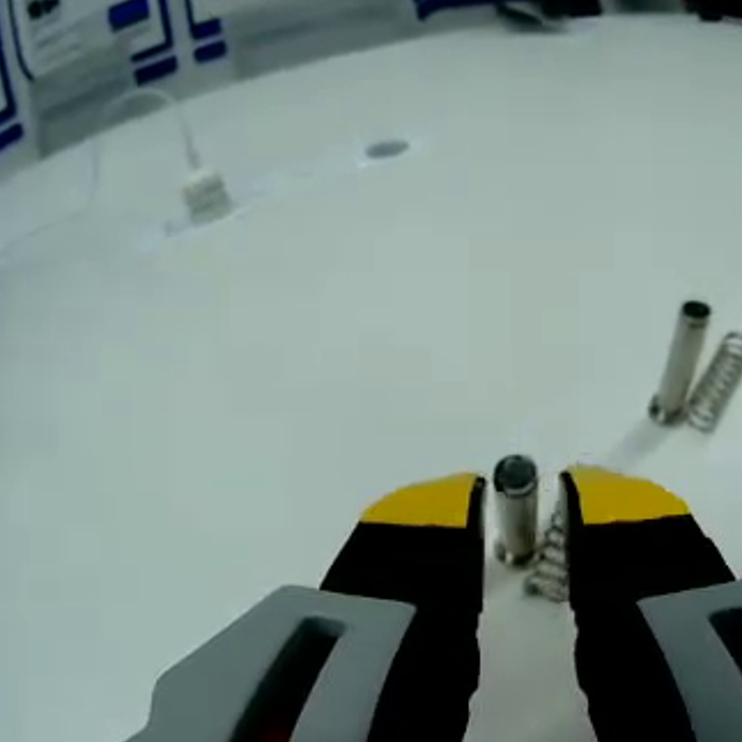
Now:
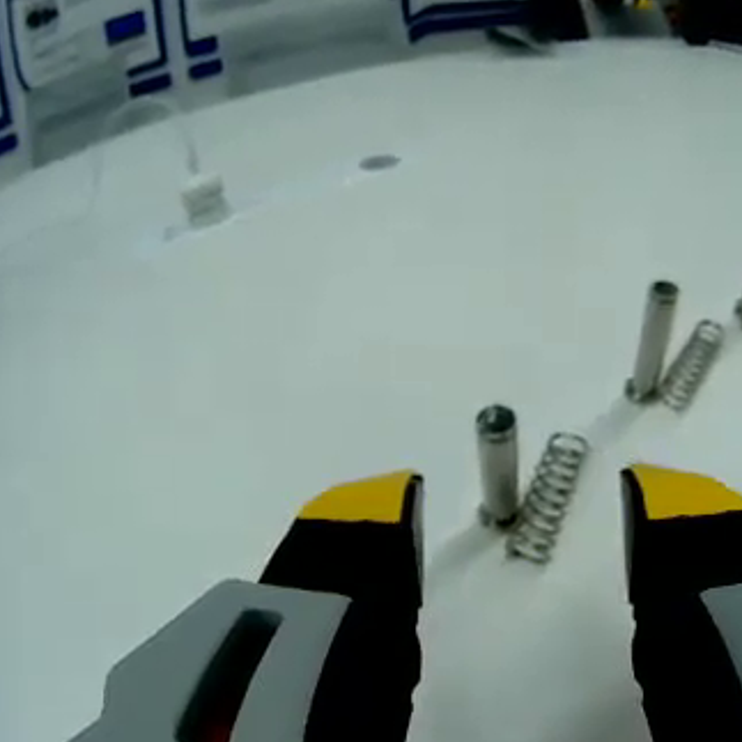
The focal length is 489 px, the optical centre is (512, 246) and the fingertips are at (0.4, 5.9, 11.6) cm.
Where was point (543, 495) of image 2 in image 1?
[562, 530]
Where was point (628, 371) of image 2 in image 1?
[652, 389]
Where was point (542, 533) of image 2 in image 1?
[561, 566]
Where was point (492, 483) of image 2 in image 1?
[510, 522]
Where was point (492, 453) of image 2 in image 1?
[510, 500]
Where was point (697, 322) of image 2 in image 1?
[724, 335]
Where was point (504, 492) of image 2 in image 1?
[522, 530]
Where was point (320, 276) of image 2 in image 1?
[326, 278]
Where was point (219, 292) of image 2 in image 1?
[221, 296]
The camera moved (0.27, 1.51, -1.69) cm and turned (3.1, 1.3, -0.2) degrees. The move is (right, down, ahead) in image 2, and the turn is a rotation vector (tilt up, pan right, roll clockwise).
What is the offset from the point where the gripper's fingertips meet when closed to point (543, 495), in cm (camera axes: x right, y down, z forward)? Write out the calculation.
Match in image 1: (562, 530)
Lens distortion: too large to triangulate
Depth: about 16.3 cm
Right of the camera: about 1.1 cm
Down from the camera: about 9.1 cm
Offset = (right, down, depth) - fingertips = (1.1, 9.1, 16.3) - (0.4, 5.9, 11.6) = (0.7, 3.2, 4.7) cm
Would closing now pinch that exact spot? no
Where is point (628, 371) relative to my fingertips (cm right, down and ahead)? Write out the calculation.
Match in image 1: (652, 389)
Lens distortion: small
With the camera's turn undone = (652, 389) rotated by (-3.1, -1.3, 0.2) degrees = (642, 418)
Disparity in y = 418 - 371 = 47 px
Pixels from centre = 418 - 246 = 172 px
Depth = (focal length * move down - pixels from centre * move ahead) / disparity = (489 * 1.51 - 172 * (-1.69)) / 47 = (738.39 - (-290.68)) / 47 = 1029.07 / 47 = 21.9 cm
Right of the camera: about 5.4 cm
Down from the camera: about 5.8 cm
Offset = (right, down, depth) - fingertips = (5.4, 5.8, 21.9) - (0.4, 5.9, 11.6) = (5.0, -0.1, 10.3) cm
Would closing now pinch that exact spot? no
